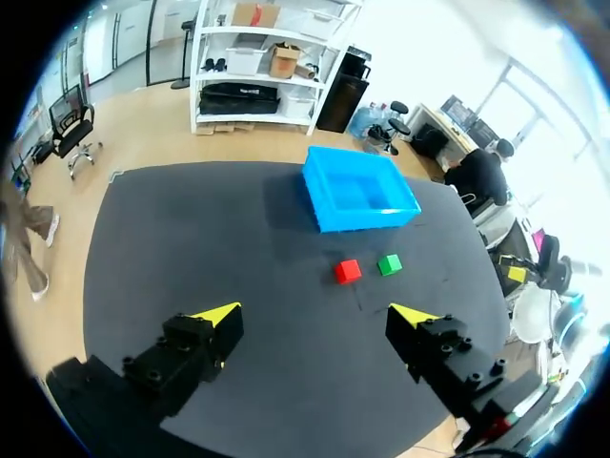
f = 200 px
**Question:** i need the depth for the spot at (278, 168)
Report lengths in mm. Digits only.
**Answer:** 418

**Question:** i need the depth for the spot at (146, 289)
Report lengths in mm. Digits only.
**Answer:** 207

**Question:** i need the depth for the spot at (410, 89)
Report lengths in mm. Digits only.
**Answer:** 1772

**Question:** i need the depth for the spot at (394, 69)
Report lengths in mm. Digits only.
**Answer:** 1525

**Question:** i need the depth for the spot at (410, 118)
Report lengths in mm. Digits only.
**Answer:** 2226

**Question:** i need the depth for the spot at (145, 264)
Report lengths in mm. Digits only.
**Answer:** 222

